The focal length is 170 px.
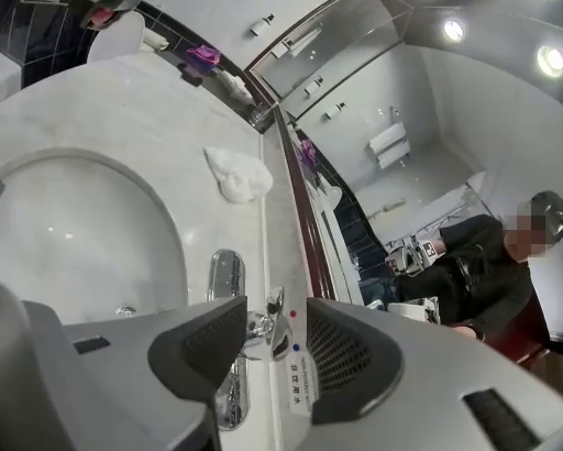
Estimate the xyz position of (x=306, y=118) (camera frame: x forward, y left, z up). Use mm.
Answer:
(1120, -193, 819)

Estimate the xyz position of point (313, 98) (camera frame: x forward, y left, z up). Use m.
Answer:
(1.019, -0.244, 0.932)

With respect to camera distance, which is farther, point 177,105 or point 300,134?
point 300,134

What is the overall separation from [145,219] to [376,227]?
174.3cm

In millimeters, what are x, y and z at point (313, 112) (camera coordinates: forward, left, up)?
(1084, -249, 847)

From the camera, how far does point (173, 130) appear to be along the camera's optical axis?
0.297 m

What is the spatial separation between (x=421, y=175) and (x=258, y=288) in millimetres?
1819

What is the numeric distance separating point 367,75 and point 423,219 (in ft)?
4.703

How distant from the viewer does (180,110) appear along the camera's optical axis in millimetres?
342

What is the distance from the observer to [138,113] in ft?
0.763

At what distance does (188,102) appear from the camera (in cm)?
38.2

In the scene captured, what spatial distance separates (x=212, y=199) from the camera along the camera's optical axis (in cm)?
31.0

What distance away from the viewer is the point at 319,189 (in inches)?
39.39

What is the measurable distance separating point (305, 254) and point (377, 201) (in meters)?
1.618

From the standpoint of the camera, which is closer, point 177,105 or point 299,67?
point 177,105

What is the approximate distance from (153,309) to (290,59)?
1.891 meters

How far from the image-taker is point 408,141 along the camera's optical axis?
4.056 feet

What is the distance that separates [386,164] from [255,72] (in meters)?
1.373

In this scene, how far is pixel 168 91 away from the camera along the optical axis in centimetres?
33.1

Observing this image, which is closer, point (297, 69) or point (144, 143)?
point (144, 143)

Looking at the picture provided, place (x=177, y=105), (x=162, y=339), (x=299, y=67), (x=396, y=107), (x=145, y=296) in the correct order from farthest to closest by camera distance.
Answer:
(x=299, y=67), (x=396, y=107), (x=177, y=105), (x=145, y=296), (x=162, y=339)

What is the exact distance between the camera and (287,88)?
1.333 meters

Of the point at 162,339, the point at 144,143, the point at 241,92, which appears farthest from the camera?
the point at 241,92
